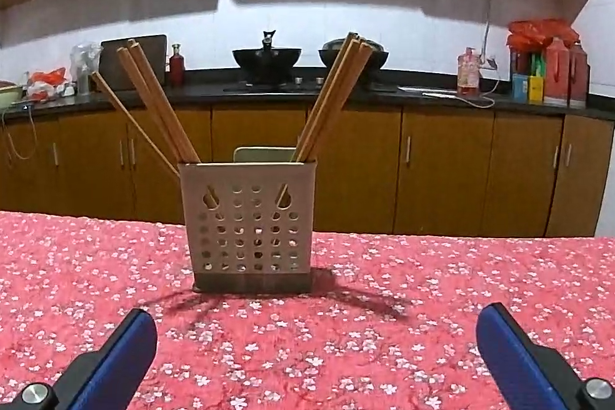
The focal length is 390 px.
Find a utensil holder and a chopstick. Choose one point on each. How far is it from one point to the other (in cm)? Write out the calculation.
Utensil holder: pixel (250, 214), depth ~ 37.1 cm
Chopstick: pixel (153, 92), depth ~ 30.9 cm
Gap across the image ~ 13.4 cm
Depth gap = 37.1 - 30.9 = 6.2 cm
Total distance = sqrt(gap across the image**2 + depth gap**2) = sqrt(13.4**2 + 6.2**2) = 14.8 cm
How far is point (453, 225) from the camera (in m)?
1.650
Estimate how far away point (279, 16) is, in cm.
187.2
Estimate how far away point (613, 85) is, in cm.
149.4
